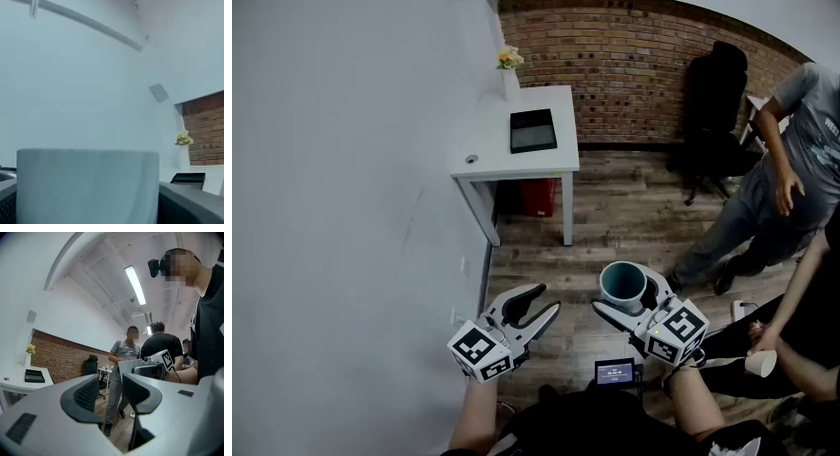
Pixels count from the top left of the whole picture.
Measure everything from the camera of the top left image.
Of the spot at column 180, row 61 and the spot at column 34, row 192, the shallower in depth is the spot at column 34, row 192.
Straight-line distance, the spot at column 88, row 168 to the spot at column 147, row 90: 1.50 m.
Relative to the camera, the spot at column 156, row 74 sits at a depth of 1.44 m.
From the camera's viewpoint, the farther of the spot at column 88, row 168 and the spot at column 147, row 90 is the spot at column 147, row 90.
